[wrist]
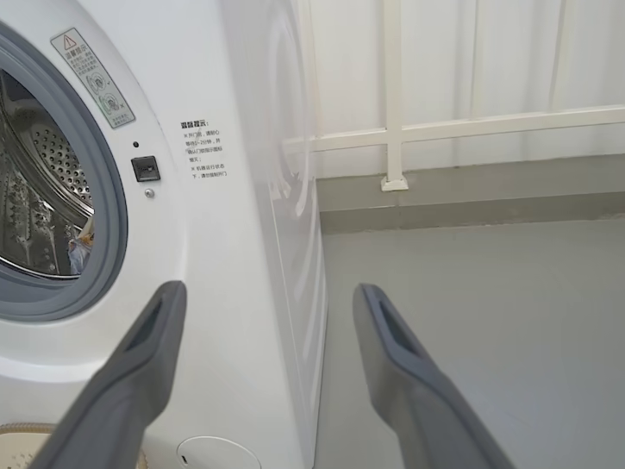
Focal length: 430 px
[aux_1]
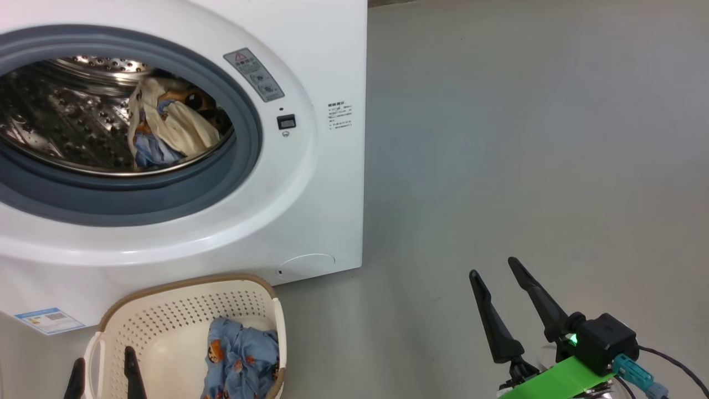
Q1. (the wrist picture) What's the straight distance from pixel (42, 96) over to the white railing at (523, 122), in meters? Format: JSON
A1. {"value_m": 1.071}

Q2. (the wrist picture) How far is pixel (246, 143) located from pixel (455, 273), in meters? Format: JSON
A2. {"value_m": 0.736}

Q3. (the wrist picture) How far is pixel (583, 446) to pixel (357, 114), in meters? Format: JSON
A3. {"value_m": 0.813}

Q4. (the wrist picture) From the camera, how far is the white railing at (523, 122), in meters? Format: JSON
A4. {"value_m": 1.080}

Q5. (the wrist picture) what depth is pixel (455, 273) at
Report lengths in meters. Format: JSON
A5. {"value_m": 0.945}

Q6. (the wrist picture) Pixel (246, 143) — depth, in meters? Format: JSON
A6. {"value_m": 0.317}

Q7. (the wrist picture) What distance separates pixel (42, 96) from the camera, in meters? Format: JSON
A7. {"value_m": 0.314}

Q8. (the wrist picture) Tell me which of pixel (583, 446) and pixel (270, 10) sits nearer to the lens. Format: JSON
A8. {"value": "pixel (270, 10)"}

